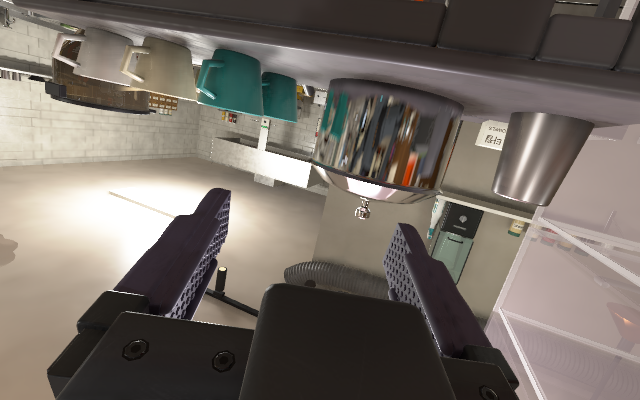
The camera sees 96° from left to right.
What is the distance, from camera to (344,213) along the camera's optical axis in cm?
220.1

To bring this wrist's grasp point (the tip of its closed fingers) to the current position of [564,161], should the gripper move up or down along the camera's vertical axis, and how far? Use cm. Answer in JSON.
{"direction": "up", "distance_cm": 5.3}

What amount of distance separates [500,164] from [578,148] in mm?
65

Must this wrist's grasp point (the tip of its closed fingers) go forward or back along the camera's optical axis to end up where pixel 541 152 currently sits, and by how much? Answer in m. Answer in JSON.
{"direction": "forward", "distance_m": 0.125}

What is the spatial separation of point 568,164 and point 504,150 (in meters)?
0.057

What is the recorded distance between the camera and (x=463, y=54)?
203 millimetres

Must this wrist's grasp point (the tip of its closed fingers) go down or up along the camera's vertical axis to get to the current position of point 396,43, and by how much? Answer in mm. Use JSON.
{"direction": "up", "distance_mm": 133}

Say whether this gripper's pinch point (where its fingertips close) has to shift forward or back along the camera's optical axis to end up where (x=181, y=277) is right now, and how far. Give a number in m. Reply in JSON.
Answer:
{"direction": "back", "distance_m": 0.066}

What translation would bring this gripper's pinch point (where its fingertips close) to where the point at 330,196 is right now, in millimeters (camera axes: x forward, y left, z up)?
(2057, -85, 42)

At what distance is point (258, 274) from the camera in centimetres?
230.5

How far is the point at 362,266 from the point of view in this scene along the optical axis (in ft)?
7.312

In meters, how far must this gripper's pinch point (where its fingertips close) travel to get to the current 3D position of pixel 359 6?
0.182

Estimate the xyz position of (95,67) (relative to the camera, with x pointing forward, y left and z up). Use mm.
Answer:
(376, 294, 173)

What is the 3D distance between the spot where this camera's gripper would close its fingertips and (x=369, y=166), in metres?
0.184

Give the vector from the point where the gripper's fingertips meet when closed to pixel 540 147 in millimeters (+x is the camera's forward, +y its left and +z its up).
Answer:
(125, -221, 67)

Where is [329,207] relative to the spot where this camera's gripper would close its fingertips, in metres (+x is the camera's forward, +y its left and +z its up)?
(2.076, -0.078, -0.043)

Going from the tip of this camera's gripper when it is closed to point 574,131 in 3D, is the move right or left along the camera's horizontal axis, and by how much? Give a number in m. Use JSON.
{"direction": "right", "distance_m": 0.244}

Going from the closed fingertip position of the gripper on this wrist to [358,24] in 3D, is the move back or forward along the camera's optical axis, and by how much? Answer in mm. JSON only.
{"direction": "forward", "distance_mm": 69}

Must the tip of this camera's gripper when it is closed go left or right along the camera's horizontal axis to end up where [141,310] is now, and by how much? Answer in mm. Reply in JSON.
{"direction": "left", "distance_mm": 43}

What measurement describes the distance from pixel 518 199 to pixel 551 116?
8.4 cm
